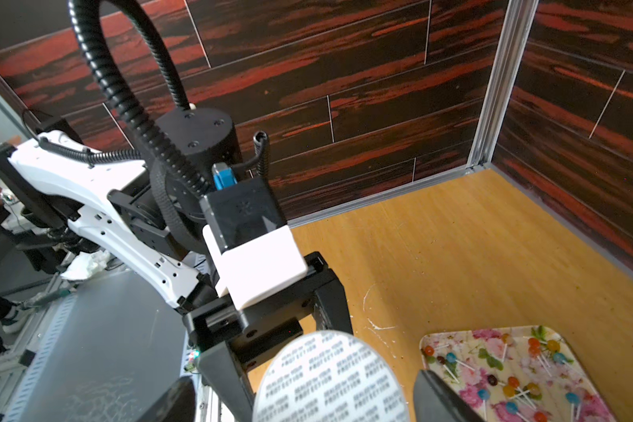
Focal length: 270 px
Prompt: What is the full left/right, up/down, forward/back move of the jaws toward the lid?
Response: 1.0 cm right, 0.0 cm down and 0.5 cm back in the hand's frame.

